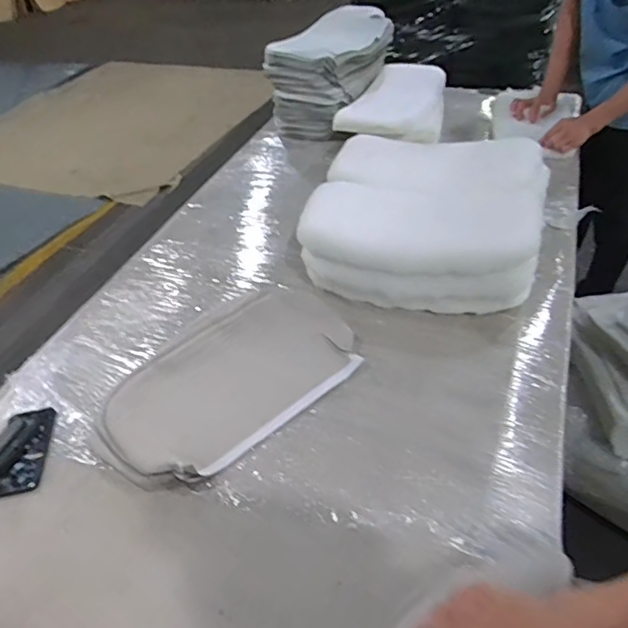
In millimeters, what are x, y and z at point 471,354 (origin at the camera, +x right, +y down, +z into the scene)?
(293, 74, 986)

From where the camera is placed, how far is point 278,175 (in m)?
1.574

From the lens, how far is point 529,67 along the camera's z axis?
2449 millimetres

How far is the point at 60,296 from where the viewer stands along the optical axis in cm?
234.9

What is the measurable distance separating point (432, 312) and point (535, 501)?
0.415m

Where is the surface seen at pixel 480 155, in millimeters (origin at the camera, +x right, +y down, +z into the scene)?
(356, -339, 1135)

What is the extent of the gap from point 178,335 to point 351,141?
0.629m

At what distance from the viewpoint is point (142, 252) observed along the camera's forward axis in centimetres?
140.0

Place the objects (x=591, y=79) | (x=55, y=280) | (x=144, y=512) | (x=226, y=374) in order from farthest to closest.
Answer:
(x=55, y=280), (x=591, y=79), (x=226, y=374), (x=144, y=512)

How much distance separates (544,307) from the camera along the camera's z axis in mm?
1054

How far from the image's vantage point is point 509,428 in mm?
868

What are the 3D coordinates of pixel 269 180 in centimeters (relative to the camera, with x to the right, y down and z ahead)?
(-13.1, -39.2, 157.9)

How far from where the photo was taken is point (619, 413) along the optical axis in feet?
4.092

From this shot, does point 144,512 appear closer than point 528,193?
Yes

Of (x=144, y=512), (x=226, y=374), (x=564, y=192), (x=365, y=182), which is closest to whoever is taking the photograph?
(x=144, y=512)

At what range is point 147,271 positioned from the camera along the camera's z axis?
50.47 inches

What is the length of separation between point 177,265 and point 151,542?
0.689 m

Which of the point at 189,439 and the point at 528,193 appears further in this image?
the point at 528,193

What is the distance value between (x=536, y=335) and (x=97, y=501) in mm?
822

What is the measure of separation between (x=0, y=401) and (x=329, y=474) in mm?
646

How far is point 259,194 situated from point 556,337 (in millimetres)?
913

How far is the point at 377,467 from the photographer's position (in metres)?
0.827

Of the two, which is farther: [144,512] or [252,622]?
[144,512]
